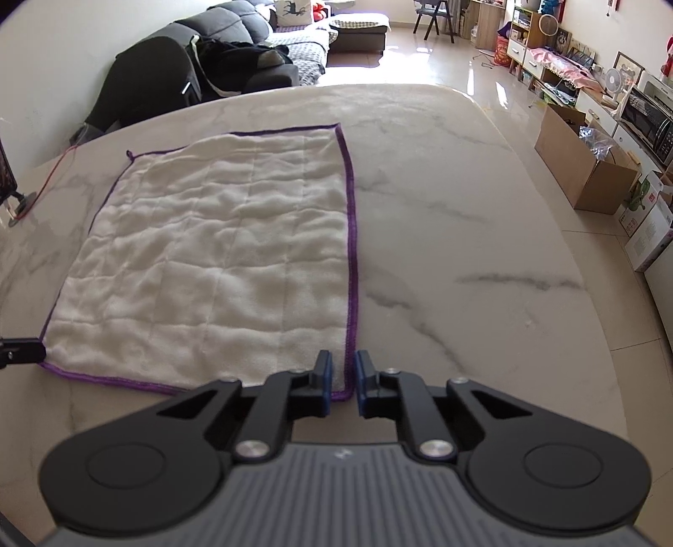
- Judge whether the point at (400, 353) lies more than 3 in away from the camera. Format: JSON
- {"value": true}
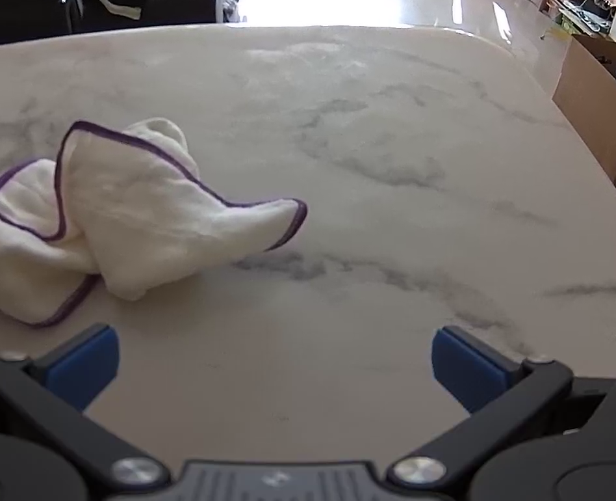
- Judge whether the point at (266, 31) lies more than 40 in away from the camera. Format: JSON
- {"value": false}
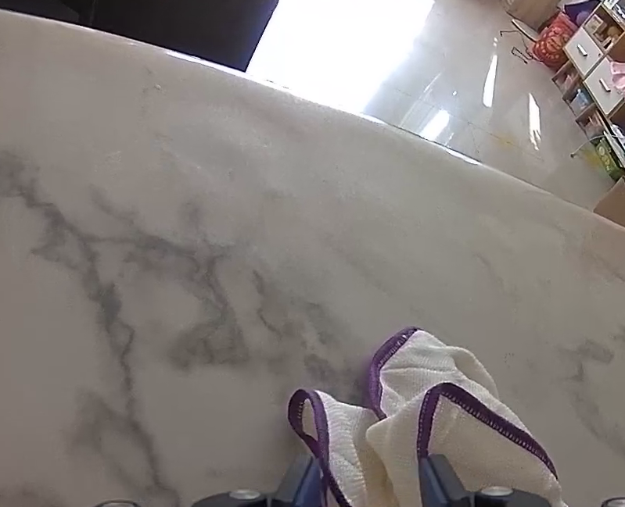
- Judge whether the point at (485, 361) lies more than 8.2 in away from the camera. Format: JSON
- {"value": true}
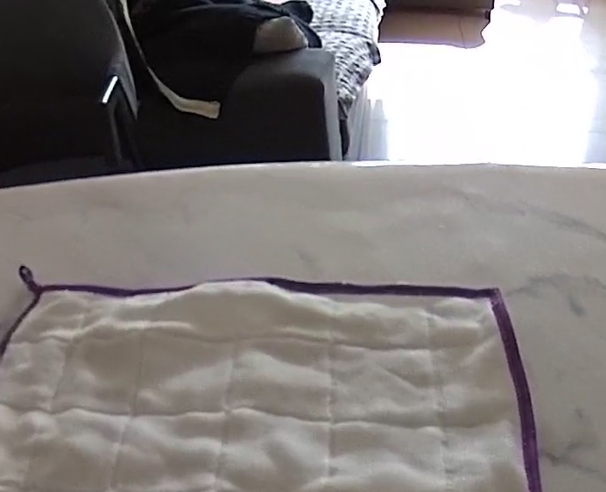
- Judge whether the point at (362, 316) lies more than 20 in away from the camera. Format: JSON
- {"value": false}
